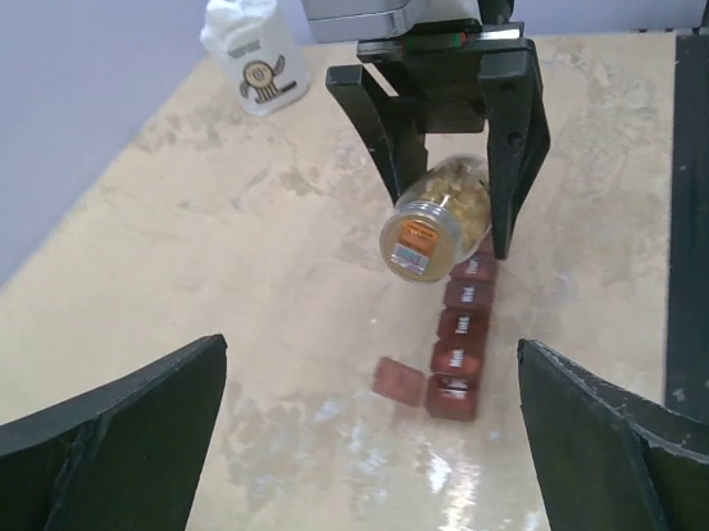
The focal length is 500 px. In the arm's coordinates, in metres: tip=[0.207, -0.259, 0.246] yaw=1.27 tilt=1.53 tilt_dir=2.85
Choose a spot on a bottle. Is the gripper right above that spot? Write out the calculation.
Bottle: at (436, 228)
Where the gripper would land: (476, 528)
Offset right in the picture ≈ 0.016 m, ignoring height (the point only appears left of the landing spot because of the viewpoint)
Offset up in the picture ≈ 0.092 m
Picture right, in the arm's axes = (cos(yaw), sin(yaw)) = (cos(1.27), sin(1.27)) = (0.296, 0.955)
Picture up, in the arm's axes = (-sin(yaw), cos(yaw)) = (-0.955, 0.296)
Move = offset right · picture right + offset up · picture up = 0.016 · (0.296, 0.955) + 0.092 · (-0.955, 0.296) = (-0.083, 0.043) m
New position = tip + move = (0.207, -0.259) + (-0.083, 0.043) = (0.124, -0.216) m
Distance to move = √((-0.083)² + 0.043²) = 0.093 m
Lined up (within 0.02 m)? 0.093 ≥ 0.02, so no
